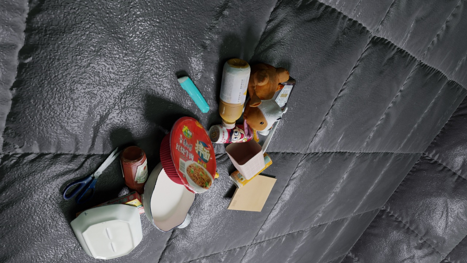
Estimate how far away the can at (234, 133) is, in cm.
96.7
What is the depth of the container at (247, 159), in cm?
105.4
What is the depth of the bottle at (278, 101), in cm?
102.1
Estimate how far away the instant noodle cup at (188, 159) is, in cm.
84.2
